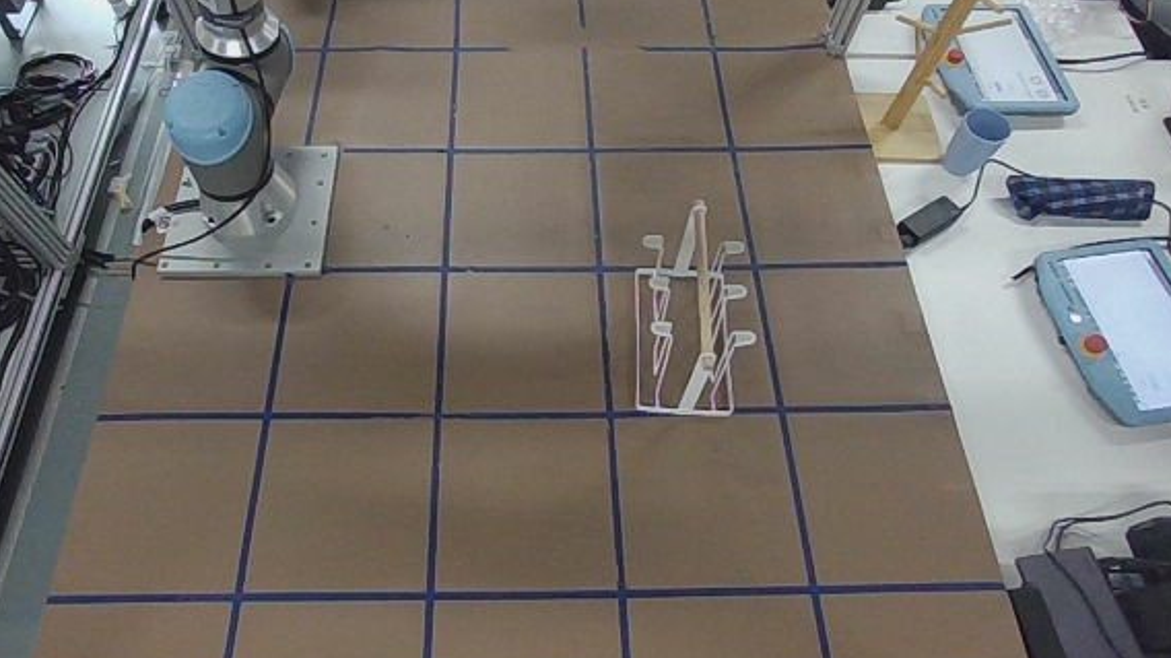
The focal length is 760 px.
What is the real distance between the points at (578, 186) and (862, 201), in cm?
46.3
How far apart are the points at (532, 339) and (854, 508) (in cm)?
48.7
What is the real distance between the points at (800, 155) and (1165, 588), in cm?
76.3
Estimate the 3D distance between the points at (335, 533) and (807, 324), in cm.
73.1
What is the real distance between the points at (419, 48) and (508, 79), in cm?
18.5
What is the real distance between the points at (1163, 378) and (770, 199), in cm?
63.0
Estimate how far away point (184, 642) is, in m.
0.921
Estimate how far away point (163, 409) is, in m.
1.066
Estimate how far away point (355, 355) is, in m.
1.112
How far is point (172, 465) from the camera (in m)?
1.028
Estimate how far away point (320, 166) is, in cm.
126.9
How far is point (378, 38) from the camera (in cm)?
144.1
